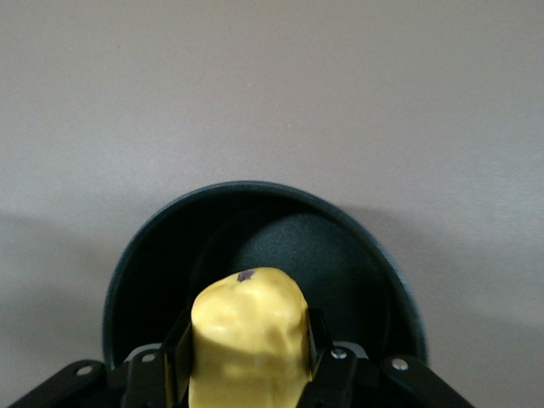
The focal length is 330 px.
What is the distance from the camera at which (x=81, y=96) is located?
291 millimetres

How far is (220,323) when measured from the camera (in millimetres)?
135

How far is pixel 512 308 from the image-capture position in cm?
20.2

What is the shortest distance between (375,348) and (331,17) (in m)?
0.235

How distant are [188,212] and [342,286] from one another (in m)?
0.116

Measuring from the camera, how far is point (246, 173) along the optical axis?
24.9 centimetres

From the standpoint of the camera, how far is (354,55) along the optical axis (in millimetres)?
230

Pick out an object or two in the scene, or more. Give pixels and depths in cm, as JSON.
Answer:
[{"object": "potato", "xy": [246, 336], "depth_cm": 13.2}]

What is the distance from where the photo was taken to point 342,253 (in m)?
0.228

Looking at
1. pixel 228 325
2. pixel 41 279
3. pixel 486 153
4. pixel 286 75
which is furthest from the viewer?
pixel 41 279

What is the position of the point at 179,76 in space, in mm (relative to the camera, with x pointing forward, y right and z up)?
(266, -77, 104)

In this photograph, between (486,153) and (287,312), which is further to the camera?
(486,153)

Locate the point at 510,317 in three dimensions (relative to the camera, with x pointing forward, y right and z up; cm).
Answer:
(20.2, 14.6, -7.0)

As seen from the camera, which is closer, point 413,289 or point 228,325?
point 228,325

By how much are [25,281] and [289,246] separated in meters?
0.255

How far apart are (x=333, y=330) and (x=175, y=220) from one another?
0.133m

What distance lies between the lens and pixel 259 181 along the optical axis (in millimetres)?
245

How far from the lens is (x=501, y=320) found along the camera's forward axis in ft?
0.665
